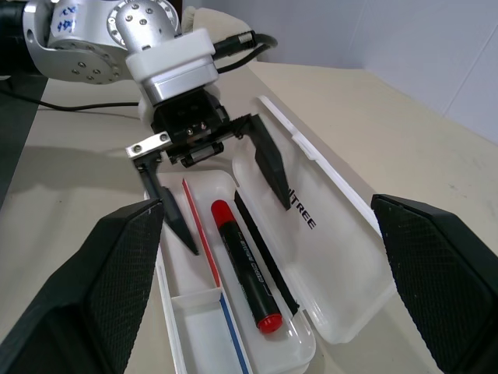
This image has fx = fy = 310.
Measure the width of the marker from the image. In centimeters, please. Number only. -> 1.7
